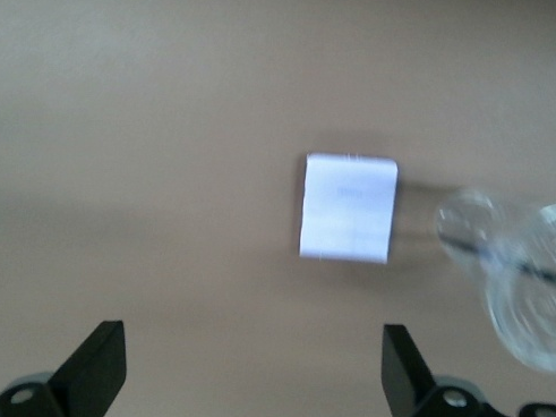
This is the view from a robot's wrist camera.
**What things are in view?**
A small white paper-like pad, a clear glass-like object and two black gripper fingers are on or above a plain beige surface.

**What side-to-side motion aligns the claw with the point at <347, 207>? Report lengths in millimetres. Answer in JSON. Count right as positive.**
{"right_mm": 63}

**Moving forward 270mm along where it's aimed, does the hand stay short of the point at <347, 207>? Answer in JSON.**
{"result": false}

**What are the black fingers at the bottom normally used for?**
Gripping and picking up objects.

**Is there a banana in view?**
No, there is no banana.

